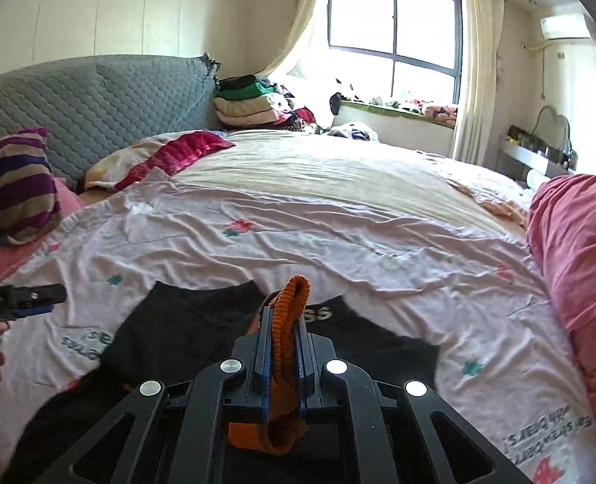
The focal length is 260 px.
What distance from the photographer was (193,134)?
103.0cm

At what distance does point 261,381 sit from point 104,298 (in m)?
0.420

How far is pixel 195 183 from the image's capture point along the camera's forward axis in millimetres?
760

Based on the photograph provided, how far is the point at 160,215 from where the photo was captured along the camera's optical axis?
0.568m

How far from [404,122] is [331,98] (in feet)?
2.639

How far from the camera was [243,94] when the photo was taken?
1666 millimetres

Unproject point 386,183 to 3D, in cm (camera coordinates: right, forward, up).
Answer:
(31.1, 85.6, 20.4)

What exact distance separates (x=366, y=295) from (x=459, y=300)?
6.63 inches

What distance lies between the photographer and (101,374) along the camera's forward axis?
209mm

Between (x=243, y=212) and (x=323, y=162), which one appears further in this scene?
(x=323, y=162)

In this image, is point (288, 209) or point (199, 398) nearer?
point (199, 398)

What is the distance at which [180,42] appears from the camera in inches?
53.79

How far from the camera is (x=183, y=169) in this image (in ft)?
2.943

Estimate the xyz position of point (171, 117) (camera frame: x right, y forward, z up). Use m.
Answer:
(-0.714, 1.249, 0.729)

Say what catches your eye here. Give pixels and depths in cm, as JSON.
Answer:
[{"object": "black garment", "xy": [183, 325], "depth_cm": 29.9}, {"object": "pale printed sheet", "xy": [327, 236], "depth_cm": 53.1}]

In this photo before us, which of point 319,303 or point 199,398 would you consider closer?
point 199,398

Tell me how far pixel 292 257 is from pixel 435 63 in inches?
137.20

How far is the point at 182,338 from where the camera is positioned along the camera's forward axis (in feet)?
0.908
